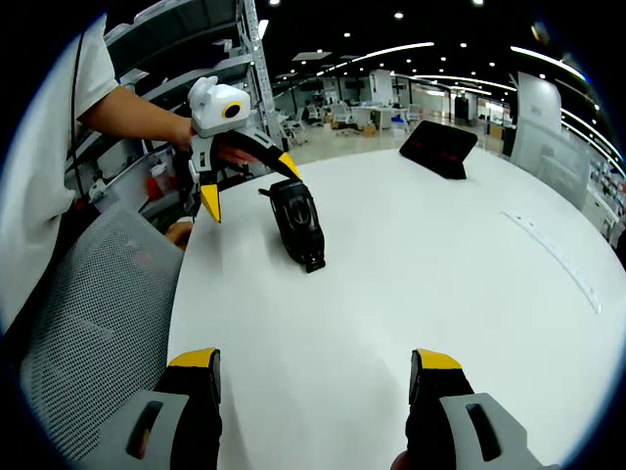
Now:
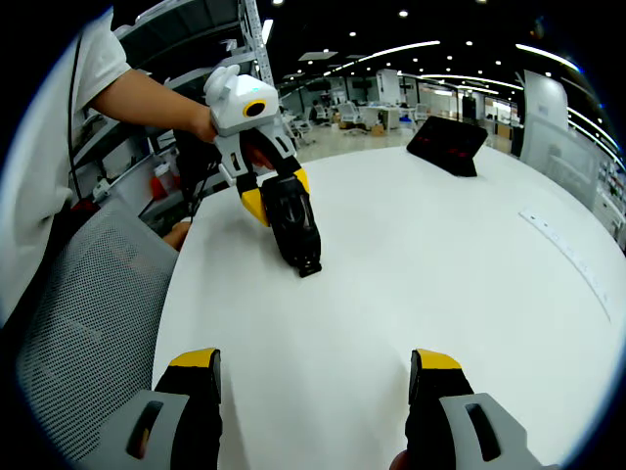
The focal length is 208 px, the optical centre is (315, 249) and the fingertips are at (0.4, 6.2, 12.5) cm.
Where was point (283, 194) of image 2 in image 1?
[291, 198]
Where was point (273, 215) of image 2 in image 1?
[281, 217]
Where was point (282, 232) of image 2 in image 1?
[289, 232]
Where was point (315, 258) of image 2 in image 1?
[320, 256]
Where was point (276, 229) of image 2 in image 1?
[283, 229]
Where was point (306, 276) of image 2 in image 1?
[312, 272]
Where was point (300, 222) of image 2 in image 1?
[307, 223]
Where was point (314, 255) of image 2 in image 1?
[318, 253]
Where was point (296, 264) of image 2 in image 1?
[303, 261]
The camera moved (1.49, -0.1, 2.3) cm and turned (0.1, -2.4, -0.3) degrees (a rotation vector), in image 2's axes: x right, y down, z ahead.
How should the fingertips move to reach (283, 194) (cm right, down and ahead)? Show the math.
In image 1: (291, 198)
Lens distortion: small
Corrected for the turn = (291, 198) rotated by (-0.1, 2.4, 0.3) degrees = (300, 198)
Parallax in x = 300 − 283 = 17 px
Pixels from centre = 300 − 315 = -15 px
Depth = (focal length × move right − pixels from centre × move ahead) ÷ parallax = (208 × 1.49 − (-15) × 2.3) ÷ 17 = (309.92 − (-34.5)) ÷ 17 = 344.42 ÷ 17 = 20.3 cm
Right of the camera ≈ -3.3 cm
Down from the camera ≈ -5.5 cm
Offset = (right, down, depth) − fingertips = (-3.3, -5.5, 20.3) − (0.4, 6.2, 12.5) = (-3.7, -11.7, 7.8) cm
Between the fingers? no
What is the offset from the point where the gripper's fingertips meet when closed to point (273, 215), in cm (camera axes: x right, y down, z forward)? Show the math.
In image 1: (281, 217)
Lens distortion: small
Corrected for the turn = (281, 217) rotated by (-0.1, 2.4, 0.3) degrees = (290, 217)
Parallax in x = 290 − 273 = 17 px
Pixels from centre = 290 − 315 = -25 px
Depth = (focal length × move right − pixels from centre × move ahead) ÷ parallax = (208 × 1.49 − (-25) × 2.3) ÷ 17 = (309.92 − (-57.5)) ÷ 17 = 367.42 ÷ 17 = 21.6 cm
Right of the camera ≈ -4.5 cm
Down from the camera ≈ -3.6 cm
Offset = (right, down, depth) − fingertips = (-4.5, -3.6, 21.6) − (0.4, 6.2, 12.5) = (-4.9, -9.8, 9.1) cm
Between the fingers? no
